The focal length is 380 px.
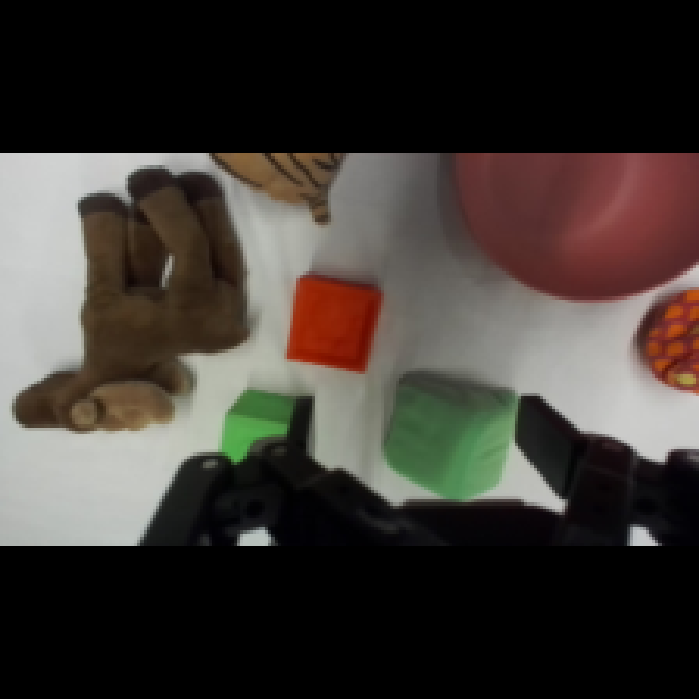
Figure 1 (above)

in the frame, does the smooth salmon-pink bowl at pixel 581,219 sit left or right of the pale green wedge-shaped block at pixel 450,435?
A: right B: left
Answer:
A
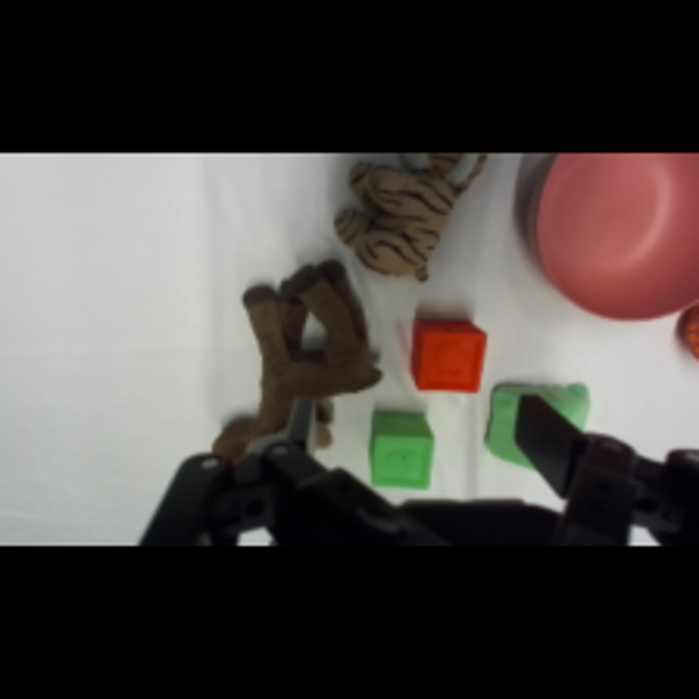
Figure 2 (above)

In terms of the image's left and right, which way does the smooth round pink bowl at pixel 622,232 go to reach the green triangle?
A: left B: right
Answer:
A
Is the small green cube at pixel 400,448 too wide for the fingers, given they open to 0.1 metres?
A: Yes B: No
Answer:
B
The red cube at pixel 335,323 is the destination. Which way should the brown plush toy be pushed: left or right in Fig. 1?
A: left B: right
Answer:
B
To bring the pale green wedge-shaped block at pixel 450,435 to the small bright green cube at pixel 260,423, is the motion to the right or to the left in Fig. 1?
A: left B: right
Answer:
A
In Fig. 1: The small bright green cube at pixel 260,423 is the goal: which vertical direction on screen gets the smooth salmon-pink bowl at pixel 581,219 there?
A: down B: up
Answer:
A
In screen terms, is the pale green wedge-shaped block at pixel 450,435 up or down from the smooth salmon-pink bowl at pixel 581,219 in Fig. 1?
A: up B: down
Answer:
B
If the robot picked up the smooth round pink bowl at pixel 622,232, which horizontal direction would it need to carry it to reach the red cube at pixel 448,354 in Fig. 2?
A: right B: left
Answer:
B
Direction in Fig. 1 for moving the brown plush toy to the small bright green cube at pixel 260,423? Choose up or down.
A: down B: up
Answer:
A
